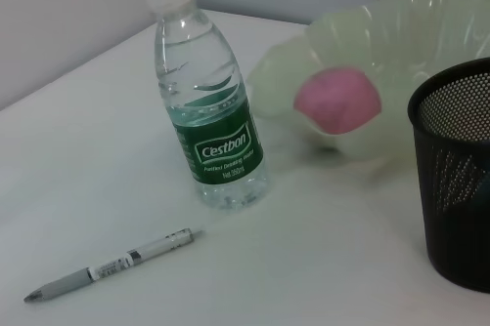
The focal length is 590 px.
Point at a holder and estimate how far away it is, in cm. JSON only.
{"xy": [456, 178], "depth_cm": 29.8}
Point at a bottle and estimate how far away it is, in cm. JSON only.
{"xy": [211, 108], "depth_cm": 41.6}
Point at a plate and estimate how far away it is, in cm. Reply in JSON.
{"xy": [422, 50], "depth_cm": 53.4}
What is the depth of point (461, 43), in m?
0.503
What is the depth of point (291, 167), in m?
0.494
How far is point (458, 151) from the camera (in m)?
0.285
